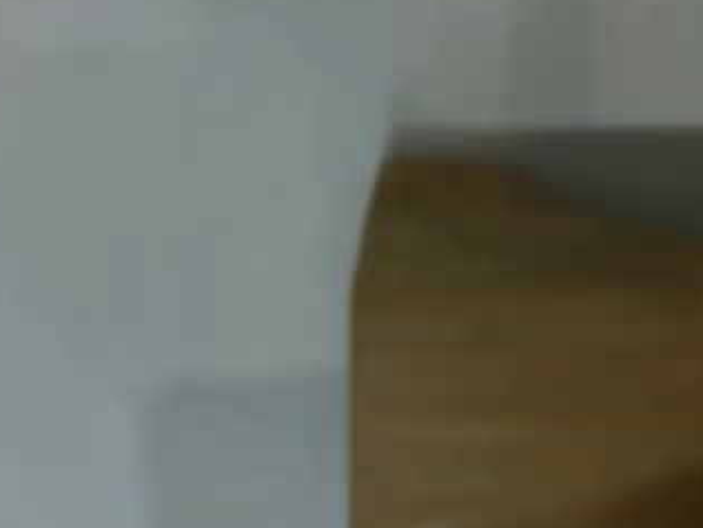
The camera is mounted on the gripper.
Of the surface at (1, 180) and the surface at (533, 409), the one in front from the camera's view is the surface at (533, 409).
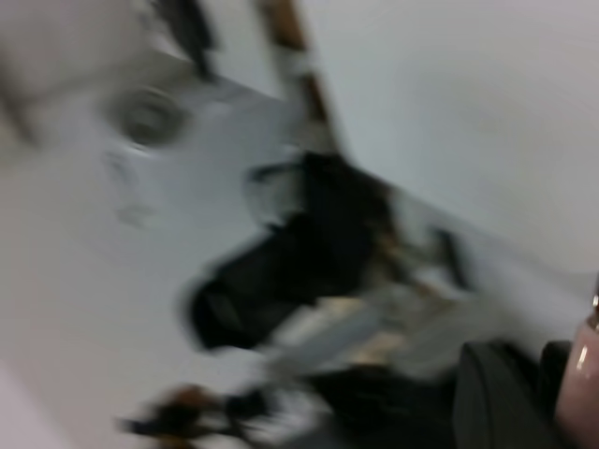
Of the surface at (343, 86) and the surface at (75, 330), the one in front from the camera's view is the surface at (343, 86).
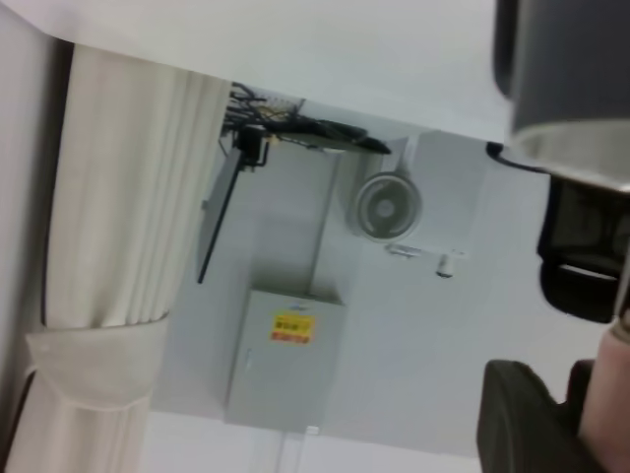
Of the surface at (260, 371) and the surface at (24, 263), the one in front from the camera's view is the surface at (24, 263).
